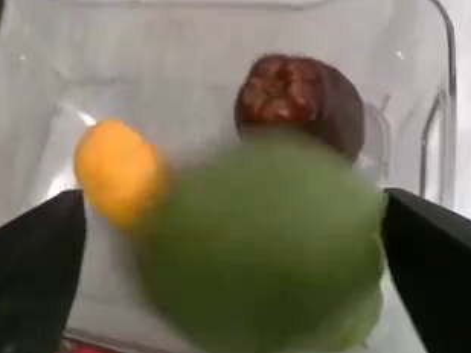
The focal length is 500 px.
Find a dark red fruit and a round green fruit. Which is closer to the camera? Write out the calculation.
Dark red fruit: at (302, 99), depth ≈ 24.6 cm
Round green fruit: at (261, 251), depth ≈ 10.8 cm
Depths: 10.8 < 24.6
Closer to the camera: round green fruit
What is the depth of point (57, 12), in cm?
42.0
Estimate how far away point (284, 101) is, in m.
0.246
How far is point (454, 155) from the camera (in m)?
0.293
